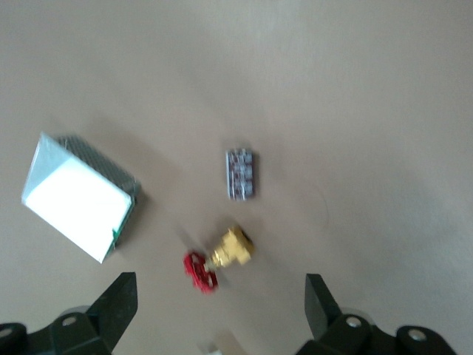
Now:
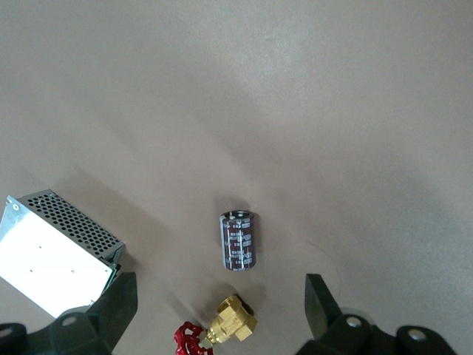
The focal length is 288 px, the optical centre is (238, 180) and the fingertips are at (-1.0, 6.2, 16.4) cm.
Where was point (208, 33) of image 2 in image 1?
out of view
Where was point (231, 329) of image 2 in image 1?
[233, 252]
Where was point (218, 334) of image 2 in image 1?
[221, 258]
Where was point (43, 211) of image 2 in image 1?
[71, 150]
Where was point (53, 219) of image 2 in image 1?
[80, 158]
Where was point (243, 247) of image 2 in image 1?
[245, 180]
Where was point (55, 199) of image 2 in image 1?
[79, 141]
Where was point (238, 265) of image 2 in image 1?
[240, 196]
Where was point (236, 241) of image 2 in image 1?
[239, 175]
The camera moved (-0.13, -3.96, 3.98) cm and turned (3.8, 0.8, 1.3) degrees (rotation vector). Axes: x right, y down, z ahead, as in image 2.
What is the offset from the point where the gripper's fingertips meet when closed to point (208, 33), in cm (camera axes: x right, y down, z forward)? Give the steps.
Same point in image 1: out of view, so can't triangulate
Depth by eye ≈ 24.0 cm
Right of the camera ≈ -2.5 cm
Down from the camera ≈ -12.4 cm
Offset = (right, down, depth) − fingertips = (-2.5, -12.4, 24.0) − (-1.0, 6.2, 16.4) = (-1.5, -18.6, 7.6) cm
Between the fingers? no
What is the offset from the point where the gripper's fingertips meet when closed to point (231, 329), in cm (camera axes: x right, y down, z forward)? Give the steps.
Same point in image 1: (233, 252)
Lens distortion: small
Without the rotation = (233, 252) rotated by (-3.8, -0.8, -1.3) degrees = (231, 273)
Parallax in y = 273 − 329 = -56 px
Pixels from centre = 273 − 180 = 93 px
Depth = (focal length × move down − pixels from centre × move ahead) / parallax = (288 × (-3.96) − 93 × 3.98) / (-56) = (-1140.48 − 370.14) / (-56) = -1510.62 / (-56) = 27.0 cm
Right of the camera = (x − centre x) × depth / focal length = (231 − 238) × 27.0 / 288 = -0.7 cm
Down from the camera = (y − centre y) × depth / focal length = (329 − 180) × 27.0 / 288 = 14.0 cm
Offset = (right, down, depth) − fingertips = (-0.7, 14.0, 27.0) − (-1.0, 6.2, 16.4) = (0.3, 7.8, 10.6) cm
Between the fingers? no
